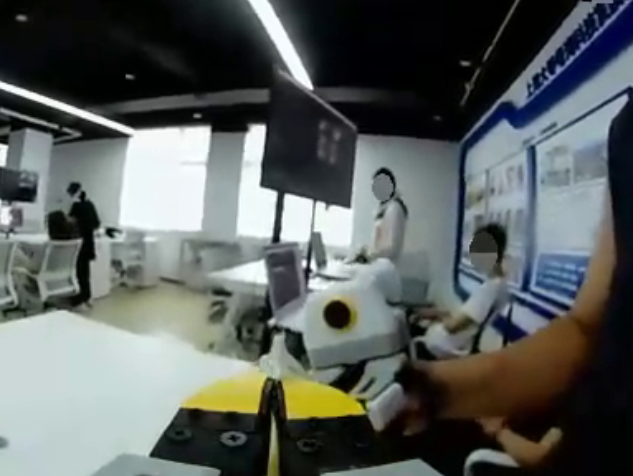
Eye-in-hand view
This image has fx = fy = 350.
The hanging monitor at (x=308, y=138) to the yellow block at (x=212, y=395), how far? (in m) My estimate is 1.058 m.
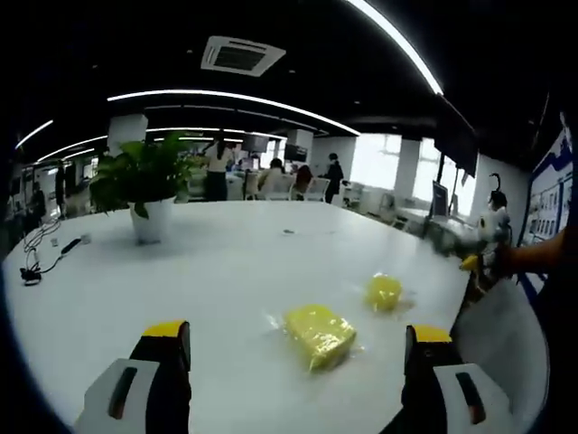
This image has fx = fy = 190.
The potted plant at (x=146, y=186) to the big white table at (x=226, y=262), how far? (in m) My estimate is 0.301 m.
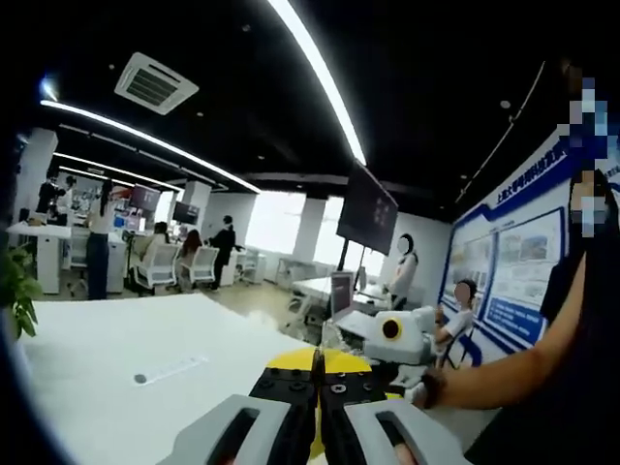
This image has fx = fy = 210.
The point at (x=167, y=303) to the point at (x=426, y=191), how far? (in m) My estimate is 4.084 m.
